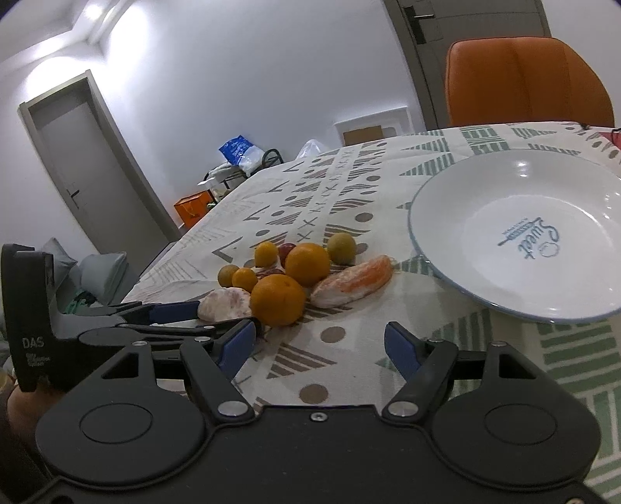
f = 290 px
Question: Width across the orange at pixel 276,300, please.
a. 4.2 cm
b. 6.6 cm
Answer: a.

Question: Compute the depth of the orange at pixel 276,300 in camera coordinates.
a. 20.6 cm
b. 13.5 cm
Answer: a.

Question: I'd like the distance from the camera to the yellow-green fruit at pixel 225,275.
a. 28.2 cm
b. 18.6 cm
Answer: a.

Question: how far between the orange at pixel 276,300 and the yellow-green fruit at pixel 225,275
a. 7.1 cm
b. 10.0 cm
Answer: b.

